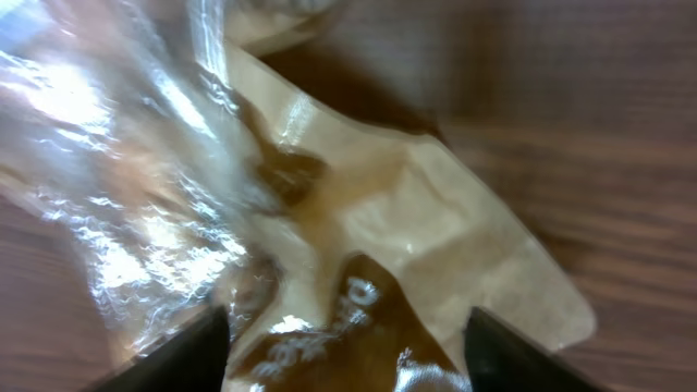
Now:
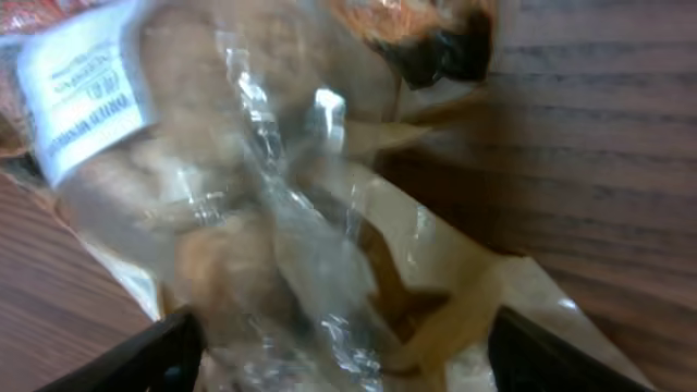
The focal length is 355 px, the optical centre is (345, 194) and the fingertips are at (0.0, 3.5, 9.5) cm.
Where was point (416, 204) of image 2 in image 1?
[297, 90]
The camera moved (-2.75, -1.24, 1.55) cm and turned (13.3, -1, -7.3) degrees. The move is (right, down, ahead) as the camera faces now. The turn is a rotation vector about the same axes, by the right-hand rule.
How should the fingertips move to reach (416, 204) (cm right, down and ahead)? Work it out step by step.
In image 1: (297, 90)
Lens distortion: small
With the camera's turn undone = (297, 90) rotated by (-13.3, 1, 7.3) degrees = (313, 171)
Shift in x = 313 - 416 = -103 px
Pixels from centre = 313 - 345 = -32 px
Depth = (focal length × move right - pixels from centre × move ahead) / shift = (355 × (-2.75) - (-32) × 1.55) / (-103) = (-976.25 - (-49.6)) / (-103) = -926.65 / (-103) = 9.0 cm
Right of the camera = (x - centre x) × depth / focal length = (416 - 345) × 9.0 / 355 = 1.8 cm
Down from the camera = (y - centre y) × depth / focal length = (204 - 194) × 9.0 / 355 = 0.3 cm
From the fingertips = (right, down, depth) - fingertips = (1.8, 0.3, 9.0) - (0.0, 3.5, 9.5) = (1.8, -3.2, -0.5) cm
Between the fingers? no
